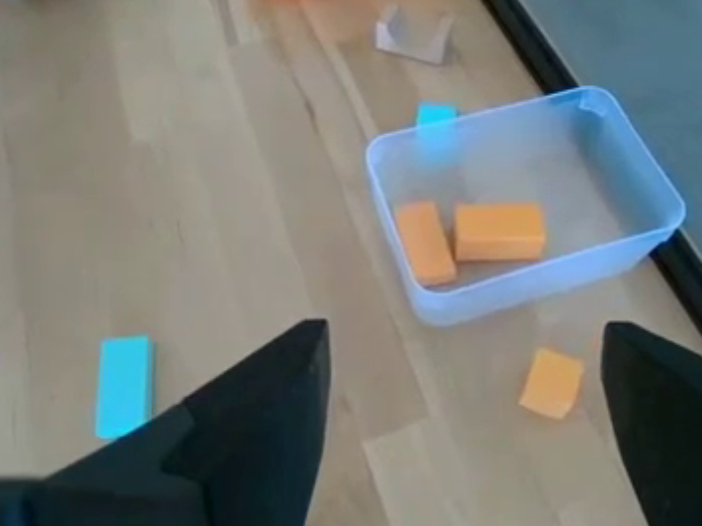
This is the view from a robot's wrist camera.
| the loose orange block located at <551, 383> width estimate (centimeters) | 3.2 |
